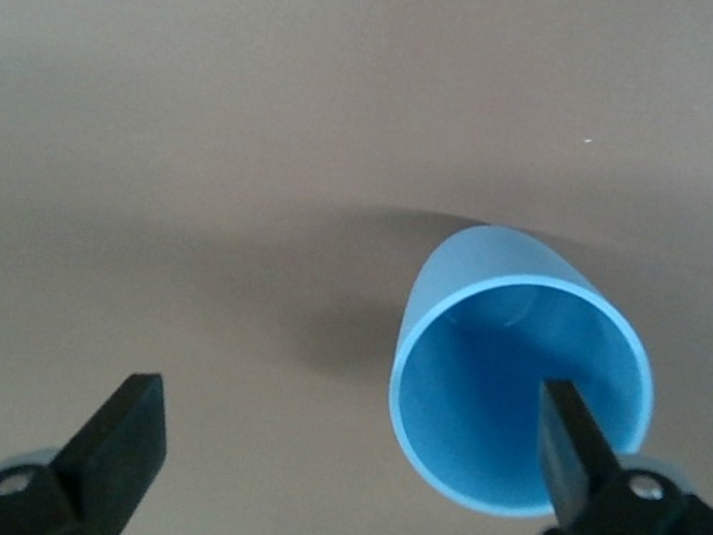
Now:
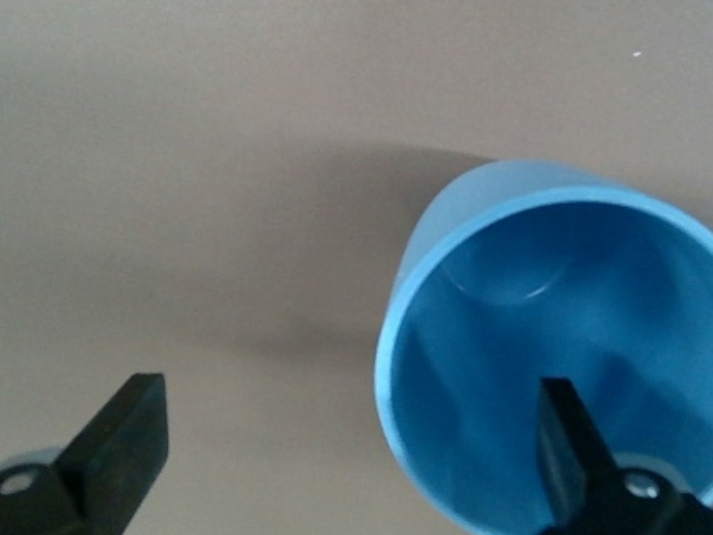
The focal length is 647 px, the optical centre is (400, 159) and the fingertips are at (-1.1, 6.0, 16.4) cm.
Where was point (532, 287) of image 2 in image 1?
[508, 316]
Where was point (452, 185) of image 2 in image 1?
[447, 244]
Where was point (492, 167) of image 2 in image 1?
[480, 232]
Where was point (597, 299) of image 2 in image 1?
[557, 324]
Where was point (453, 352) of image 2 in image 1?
[446, 370]
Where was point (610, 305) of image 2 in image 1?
[567, 328]
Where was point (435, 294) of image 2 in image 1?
[435, 329]
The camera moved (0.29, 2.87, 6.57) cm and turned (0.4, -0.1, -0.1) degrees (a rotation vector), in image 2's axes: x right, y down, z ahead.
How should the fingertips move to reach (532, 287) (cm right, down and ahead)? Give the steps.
In image 1: (508, 316)
Lens distortion: small
Corrected for the turn = (508, 316) rotated by (-0.4, 0.1, 0.1) degrees = (509, 321)
Disparity in y = 321 - 287 = 34 px
Pixels from centre = 321 - 159 = 162 px
Depth = (focal length * move down - pixels from centre * move ahead) / disparity = (647 * 2.87 - 162 * 6.57) / 34 = (1856.89 - 1064.34) / 34 = 792.55 / 34 = 23.3 cm
Right of the camera = (x - centre x) * depth / focal length = (532 - 400) * 23.3 / 647 = 4.8 cm
Down from the camera = (y - centre y) * depth / focal length = (287 - 159) * 23.3 / 647 = 4.6 cm
Offset = (right, down, depth) - fingertips = (4.8, 4.6, 23.3) - (-1.1, 6.0, 16.4) = (5.9, -1.4, 6.9) cm
Between the fingers? no
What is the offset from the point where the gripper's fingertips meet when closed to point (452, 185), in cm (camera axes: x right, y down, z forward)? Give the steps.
In image 1: (447, 244)
Lens distortion: small
Corrected for the turn = (447, 244) rotated by (-0.4, 0.1, 0.1) degrees = (448, 249)
Disparity in y = 249 - 185 = 64 px
Pixels from centre = 249 - 159 = 90 px
Depth = (focal length * move down - pixels from centre * move ahead) / disparity = (647 * 2.87 - 90 * 6.57) / 64 = (1856.89 - 591.3) / 64 = 1265.59 / 64 = 19.8 cm
Right of the camera = (x - centre x) * depth / focal length = (452 - 400) * 19.8 / 647 = 1.6 cm
Down from the camera = (y - centre y) * depth / focal length = (185 - 159) * 19.8 / 647 = 0.8 cm
Offset = (right, down, depth) - fingertips = (1.6, 0.8, 19.8) - (-1.1, 6.0, 16.4) = (2.7, -5.2, 3.4) cm
Between the fingers? no
